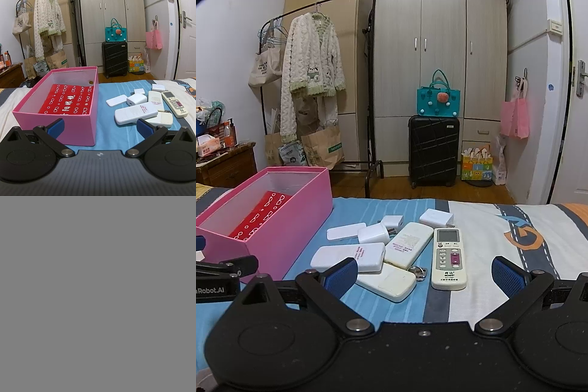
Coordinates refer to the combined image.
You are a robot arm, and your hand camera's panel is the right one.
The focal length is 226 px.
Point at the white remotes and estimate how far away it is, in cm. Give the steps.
Location: (448, 259)
Opposite edges: (433, 259), (462, 259)
Apparent size = 462 - 433 = 29 px
Real size ≈ 4.6 cm
Distance = focal length × real size / apparent size = 226 × 4.6 / 29 = 35.8 cm
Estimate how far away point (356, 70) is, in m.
1.50
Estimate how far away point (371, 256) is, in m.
0.33
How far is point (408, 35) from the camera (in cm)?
131.6
